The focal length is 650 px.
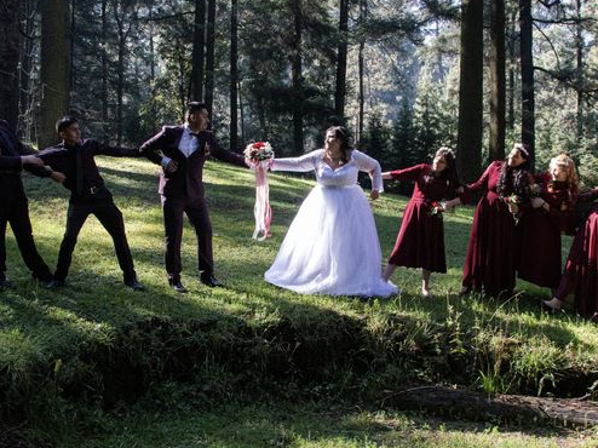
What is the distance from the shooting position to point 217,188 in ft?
52.6

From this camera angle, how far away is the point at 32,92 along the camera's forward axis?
16.6 meters

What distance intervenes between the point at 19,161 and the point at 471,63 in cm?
1166

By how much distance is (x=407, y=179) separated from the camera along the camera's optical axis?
30.4ft

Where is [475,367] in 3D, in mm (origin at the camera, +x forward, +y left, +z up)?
(7228, -1962, -1597)

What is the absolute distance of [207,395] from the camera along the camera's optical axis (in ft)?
21.1

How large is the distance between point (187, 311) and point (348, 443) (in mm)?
2314

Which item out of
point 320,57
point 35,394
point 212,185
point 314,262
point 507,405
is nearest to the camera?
point 35,394

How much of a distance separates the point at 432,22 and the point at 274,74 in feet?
42.0

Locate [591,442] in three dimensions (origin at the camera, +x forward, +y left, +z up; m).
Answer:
(5.96, -2.69, -2.01)

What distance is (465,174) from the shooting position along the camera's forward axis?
1559 centimetres

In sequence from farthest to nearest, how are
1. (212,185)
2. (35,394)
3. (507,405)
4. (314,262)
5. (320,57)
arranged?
(320,57)
(212,185)
(314,262)
(507,405)
(35,394)

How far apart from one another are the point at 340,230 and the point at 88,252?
374 centimetres

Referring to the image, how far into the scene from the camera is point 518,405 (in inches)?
258

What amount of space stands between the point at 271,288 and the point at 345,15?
69.9 ft

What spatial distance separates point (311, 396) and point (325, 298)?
1.45m

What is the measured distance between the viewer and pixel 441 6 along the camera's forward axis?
17349 millimetres

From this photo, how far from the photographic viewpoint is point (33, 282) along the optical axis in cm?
743

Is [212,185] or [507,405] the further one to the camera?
[212,185]

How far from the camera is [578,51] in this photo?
35.0 meters

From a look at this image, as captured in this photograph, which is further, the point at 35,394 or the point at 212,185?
the point at 212,185

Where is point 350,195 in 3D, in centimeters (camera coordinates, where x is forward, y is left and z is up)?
(840, -67, 37)

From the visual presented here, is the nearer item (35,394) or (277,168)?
(35,394)
